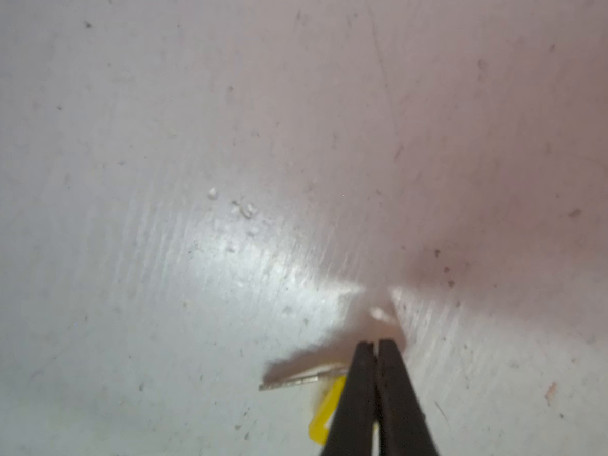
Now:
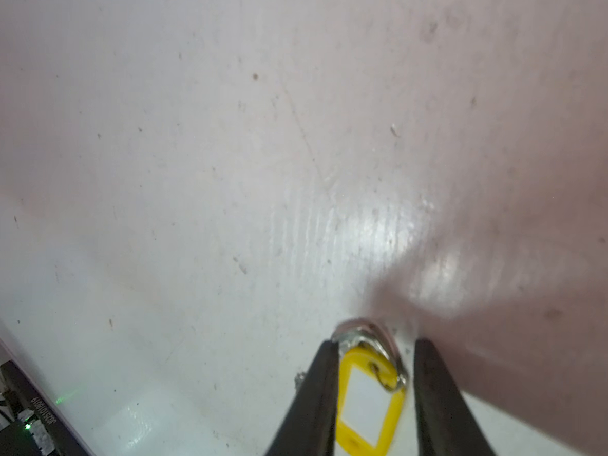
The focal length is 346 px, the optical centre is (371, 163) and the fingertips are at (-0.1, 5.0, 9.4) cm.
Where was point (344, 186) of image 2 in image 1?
[417, 113]
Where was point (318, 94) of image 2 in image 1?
[409, 20]
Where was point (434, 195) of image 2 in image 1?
[504, 123]
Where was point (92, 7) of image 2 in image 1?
out of view
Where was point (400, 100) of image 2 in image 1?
[493, 38]
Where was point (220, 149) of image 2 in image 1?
[250, 64]
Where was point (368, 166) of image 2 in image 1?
[447, 95]
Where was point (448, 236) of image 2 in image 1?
[507, 158]
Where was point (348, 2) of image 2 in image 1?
out of view
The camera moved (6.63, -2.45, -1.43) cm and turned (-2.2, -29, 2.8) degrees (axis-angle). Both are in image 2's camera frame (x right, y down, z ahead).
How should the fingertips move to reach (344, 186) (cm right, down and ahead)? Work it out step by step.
Same point in image 1: (417, 113)
Lens distortion: small
Without the rotation = (417, 113) rotated by (2.2, 29, -2.8) degrees = (625, 78)
Disparity in x = 625 - 344 = 281 px
Pixels from centre = 625 - 371 = 254 px
Depth = (focal length * move right - pixels from centre * move ahead) / disparity = (346 * 6.63 - 254 * (-1.43)) / 281 = (2293.98 - (-363.22)) / 281 = 2657.2 / 281 = 9.5 cm
Right of the camera = (x - centre x) * depth / focal length = (344 - 371) * 9.5 / 346 = -0.7 cm
Down from the camera = (y - centre y) * depth / focal length = (186 - 163) * 9.5 / 346 = 0.6 cm
Offset = (right, down, depth) - fingertips = (-0.7, 0.6, 9.5) - (-0.1, 5.0, 9.4) = (-0.6, -4.4, 0.1) cm
Would closing now pinch that exact spot? no
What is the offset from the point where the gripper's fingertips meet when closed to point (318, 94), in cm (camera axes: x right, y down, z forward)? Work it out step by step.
Same point in image 1: (409, 20)
Lens distortion: small
Without the rotation = (409, 20) rotated by (2.2, 29, -2.8) degrees = (608, -36)
Disparity in x = 608 - 318 = 290 px
Pixels from centre = 608 - 371 = 237 px
Depth = (focal length * move right - pixels from centre * move ahead) / disparity = (346 * 6.63 - 237 * (-1.43)) / 290 = (2293.98 - (-338.91)) / 290 = 2632.89 / 290 = 9.1 cm
Right of the camera = (x - centre x) * depth / focal length = (318 - 371) * 9.1 / 346 = -1.4 cm
Down from the camera = (y - centre y) * depth / focal length = (94 - 163) * 9.1 / 346 = -1.8 cm
Offset = (right, down, depth) - fingertips = (-1.4, -1.8, 9.1) - (-0.1, 5.0, 9.4) = (-1.3, -6.8, -0.3) cm
Would closing now pinch that exact spot? no
